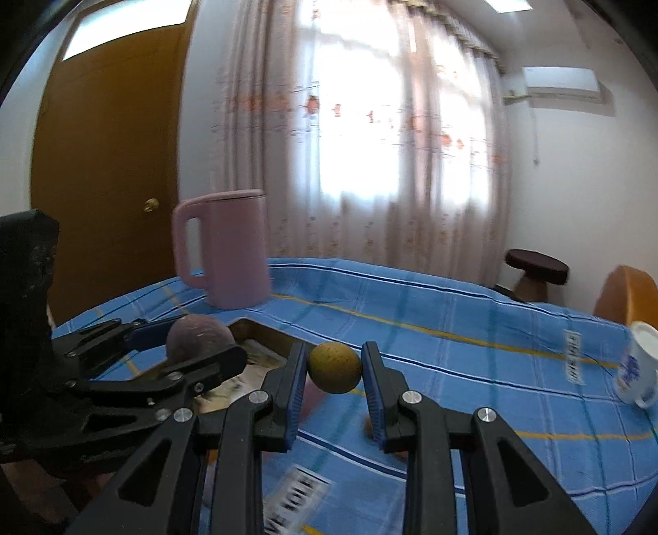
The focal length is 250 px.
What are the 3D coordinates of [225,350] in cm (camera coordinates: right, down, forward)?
(-5.6, 3.5, 12.1)

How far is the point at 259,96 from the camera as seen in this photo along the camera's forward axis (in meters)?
0.837

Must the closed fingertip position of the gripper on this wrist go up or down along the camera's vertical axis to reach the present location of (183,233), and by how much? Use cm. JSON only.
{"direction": "up", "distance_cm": 12.3}

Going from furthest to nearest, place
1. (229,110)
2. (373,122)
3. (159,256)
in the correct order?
(373,122) > (159,256) > (229,110)

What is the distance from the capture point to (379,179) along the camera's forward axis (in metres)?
1.273

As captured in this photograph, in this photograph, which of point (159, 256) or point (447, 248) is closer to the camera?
point (159, 256)

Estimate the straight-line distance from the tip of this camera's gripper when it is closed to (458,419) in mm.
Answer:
76

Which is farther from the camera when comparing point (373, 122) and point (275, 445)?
point (373, 122)

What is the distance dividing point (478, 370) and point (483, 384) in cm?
2.7

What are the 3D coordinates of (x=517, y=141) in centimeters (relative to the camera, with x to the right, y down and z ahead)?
(178.1, -136.3, 164.1)

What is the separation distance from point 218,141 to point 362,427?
1.026 metres

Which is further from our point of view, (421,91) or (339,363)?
(421,91)

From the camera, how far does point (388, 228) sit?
1414 millimetres

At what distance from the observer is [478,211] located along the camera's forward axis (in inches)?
69.10

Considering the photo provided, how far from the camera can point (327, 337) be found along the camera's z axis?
1.214ft

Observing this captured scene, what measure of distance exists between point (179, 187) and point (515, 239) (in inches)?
104.68

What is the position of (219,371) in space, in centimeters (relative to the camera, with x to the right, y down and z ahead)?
(-5.6, 4.4, 11.2)

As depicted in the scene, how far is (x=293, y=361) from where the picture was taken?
3.88 inches

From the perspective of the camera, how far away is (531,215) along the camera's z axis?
176.0cm

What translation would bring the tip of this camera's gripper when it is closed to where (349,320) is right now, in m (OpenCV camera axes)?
(0.029, 0.024, 0.283)

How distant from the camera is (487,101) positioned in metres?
1.437

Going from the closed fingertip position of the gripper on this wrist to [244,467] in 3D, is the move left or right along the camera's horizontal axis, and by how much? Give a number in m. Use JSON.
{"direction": "left", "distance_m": 0.022}

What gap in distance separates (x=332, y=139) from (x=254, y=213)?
0.851m

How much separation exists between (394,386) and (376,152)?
1366mm

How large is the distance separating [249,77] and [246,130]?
267 mm

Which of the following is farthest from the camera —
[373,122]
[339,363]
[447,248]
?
[447,248]

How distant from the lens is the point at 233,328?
321 mm
